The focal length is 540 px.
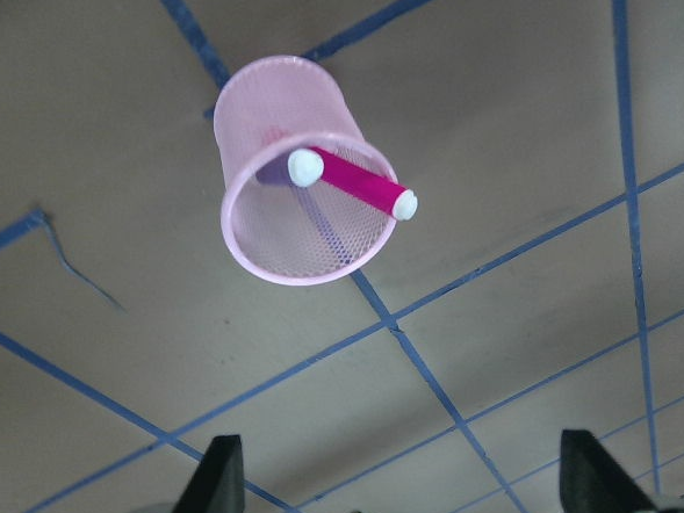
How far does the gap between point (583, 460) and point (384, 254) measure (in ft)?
1.061

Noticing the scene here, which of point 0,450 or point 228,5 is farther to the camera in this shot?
point 0,450

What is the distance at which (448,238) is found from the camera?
46.0cm

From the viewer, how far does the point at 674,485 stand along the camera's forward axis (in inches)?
36.66

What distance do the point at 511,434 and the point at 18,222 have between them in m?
0.582

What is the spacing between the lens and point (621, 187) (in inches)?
19.18

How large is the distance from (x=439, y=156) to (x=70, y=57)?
25.4 centimetres

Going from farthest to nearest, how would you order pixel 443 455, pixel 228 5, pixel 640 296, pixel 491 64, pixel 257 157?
pixel 443 455 > pixel 640 296 > pixel 491 64 > pixel 228 5 > pixel 257 157

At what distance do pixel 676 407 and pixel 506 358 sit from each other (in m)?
0.376

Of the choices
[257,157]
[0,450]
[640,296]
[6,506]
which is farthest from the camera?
[640,296]

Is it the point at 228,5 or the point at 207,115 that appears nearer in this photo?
the point at 228,5

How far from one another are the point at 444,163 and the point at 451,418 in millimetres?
325

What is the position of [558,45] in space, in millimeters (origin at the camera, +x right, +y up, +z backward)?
(159, 155, -388)

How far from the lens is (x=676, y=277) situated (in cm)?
59.0

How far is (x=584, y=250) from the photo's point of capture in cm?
52.0

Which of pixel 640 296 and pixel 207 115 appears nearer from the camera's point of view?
pixel 207 115

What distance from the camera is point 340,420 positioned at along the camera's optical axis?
55.2cm

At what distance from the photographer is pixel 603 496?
0.119 m

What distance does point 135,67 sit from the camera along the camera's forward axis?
12.43 inches

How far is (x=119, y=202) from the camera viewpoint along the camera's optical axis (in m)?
0.357

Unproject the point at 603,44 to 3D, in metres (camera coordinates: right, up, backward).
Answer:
(0.198, 0.161, -0.398)

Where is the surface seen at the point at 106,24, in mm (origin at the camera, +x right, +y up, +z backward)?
(-131, 129, -299)

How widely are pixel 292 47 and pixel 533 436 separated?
1.896ft
